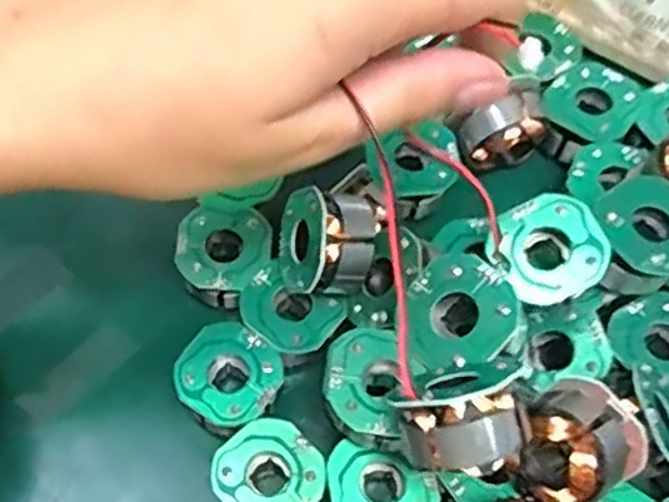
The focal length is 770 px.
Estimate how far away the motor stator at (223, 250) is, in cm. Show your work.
Edges: (223, 205), (223, 309)
Real size ≈ 3.4 cm
Size in pixels = 309 - 205 = 104 px
Distance from the camera = focal length · real size / size in pixels = 770 · 3.4 / 104 = 25.2 cm
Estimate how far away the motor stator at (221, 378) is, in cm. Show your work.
Edges: (190, 341), (267, 412)
Real size ≈ 3.3 cm
Size in pixels = √((267 - 190)² + (412 - 341)²) = 105 px
Distance from the camera = focal length · real size / size in pixels = 770 · 3.3 / 105 = 24.2 cm
